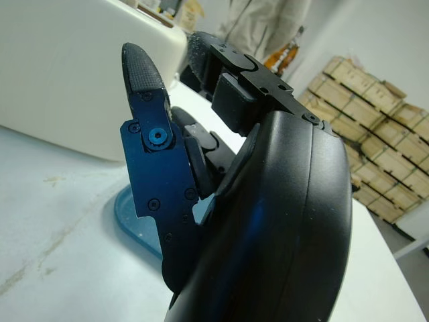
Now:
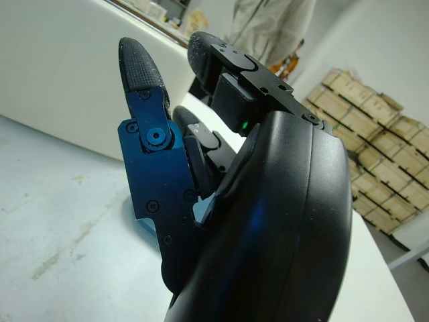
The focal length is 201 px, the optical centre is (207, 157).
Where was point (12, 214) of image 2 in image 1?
out of view
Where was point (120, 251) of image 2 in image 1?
[99, 262]
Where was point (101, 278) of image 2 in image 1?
[75, 294]
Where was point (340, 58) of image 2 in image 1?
[341, 45]
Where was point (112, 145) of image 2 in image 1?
[92, 142]
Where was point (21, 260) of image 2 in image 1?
out of view
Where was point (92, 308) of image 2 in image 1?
out of view
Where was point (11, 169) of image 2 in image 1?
out of view
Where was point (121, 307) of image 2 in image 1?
out of view
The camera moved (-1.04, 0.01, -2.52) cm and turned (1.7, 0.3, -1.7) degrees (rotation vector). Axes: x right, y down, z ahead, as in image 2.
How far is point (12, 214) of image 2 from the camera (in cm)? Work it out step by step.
In image 1: out of view, so can't triangulate
Depth ≈ 15.3 cm
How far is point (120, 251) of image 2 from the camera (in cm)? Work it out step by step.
In image 1: (99, 262)
Lens distortion: small
With the camera's turn undone = (99, 262) rotated by (-1.7, -0.3, 1.7) degrees = (93, 267)
Shift in x = 93 − 120 = -27 px
Pixels from centre = 93 − 207 = -114 px
Depth = (focal length × move right − pixels from centre × move ahead) / shift = (201 × (-1.04) − (-114) × (-2.52)) / (-27) = (-209.04 − 287.28) / (-27) = -496.32 / (-27) = 18.4 cm
